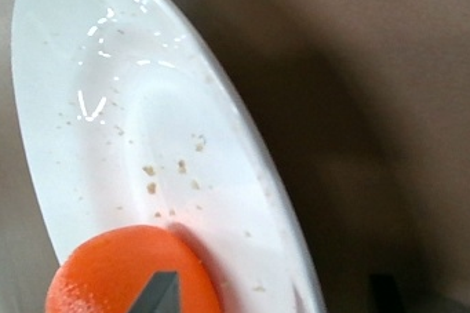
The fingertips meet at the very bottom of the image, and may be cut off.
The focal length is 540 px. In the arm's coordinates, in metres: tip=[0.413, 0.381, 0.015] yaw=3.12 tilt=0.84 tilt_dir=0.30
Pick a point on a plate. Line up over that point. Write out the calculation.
Plate: pixel (130, 120)
Spot straight below the gripper: (317, 275)
Offset right in the picture ≈ -0.114 m
Offset up in the picture ≈ 0.025 m
Picture right, in the arm's axes = (cos(yaw), sin(yaw)) = (cos(3.12), sin(3.12)) = (-1.000, 0.022)
Picture up, in the arm's axes = (-sin(yaw), cos(yaw)) = (-0.022, -1.000)
Move = offset right × picture right + offset up × picture up = -0.114 × (-1.000, 0.022) + 0.025 × (-0.022, -1.000) = (0.113, -0.028) m
Goal = tip + move = (0.413, 0.381) + (0.113, -0.028) = (0.526, 0.353) m
Length of the move = √(0.113² + (-0.028)²) = 0.116 m
Lined up to begin with (within 0.02 m)? 0.116 ≥ 0.02, so no
